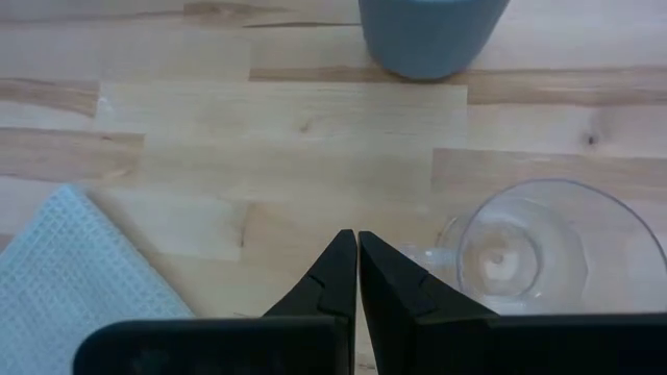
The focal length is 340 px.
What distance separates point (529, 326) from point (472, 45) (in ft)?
0.606

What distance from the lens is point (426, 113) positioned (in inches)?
8.84

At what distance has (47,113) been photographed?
0.278 metres

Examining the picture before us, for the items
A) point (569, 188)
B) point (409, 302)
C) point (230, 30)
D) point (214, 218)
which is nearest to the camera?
point (409, 302)

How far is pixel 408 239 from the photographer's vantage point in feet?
0.704

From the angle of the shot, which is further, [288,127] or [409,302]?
[288,127]

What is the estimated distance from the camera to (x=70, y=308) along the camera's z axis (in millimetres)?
230

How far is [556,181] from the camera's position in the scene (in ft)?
0.671

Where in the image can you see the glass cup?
[542, 245]

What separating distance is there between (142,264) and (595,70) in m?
0.320

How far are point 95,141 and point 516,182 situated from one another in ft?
1.012

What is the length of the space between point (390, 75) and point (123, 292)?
22.9 centimetres

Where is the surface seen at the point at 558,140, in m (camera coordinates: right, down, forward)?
(0.140, -0.028, 0.208)

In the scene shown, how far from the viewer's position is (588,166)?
0.203 meters

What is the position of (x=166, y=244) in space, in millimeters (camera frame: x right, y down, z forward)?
(-119, 42, 243)

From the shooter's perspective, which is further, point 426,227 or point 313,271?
point 426,227

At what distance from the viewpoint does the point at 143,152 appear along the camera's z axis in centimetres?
25.7

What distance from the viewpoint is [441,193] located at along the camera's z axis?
0.215m
